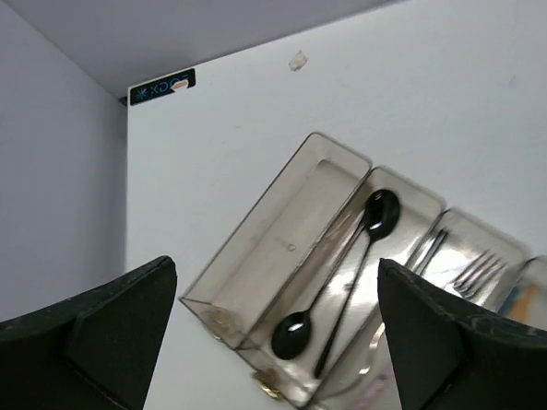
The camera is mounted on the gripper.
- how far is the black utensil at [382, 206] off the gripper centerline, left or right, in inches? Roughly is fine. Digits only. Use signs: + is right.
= +4
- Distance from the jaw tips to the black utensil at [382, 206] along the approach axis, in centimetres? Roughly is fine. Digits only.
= 18
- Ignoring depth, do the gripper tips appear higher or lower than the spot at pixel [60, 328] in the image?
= higher
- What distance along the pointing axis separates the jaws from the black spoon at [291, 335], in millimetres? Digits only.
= 61
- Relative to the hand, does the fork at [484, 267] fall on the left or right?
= right
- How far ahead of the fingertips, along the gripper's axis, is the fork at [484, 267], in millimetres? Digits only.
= 114
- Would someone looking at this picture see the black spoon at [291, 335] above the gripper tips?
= no
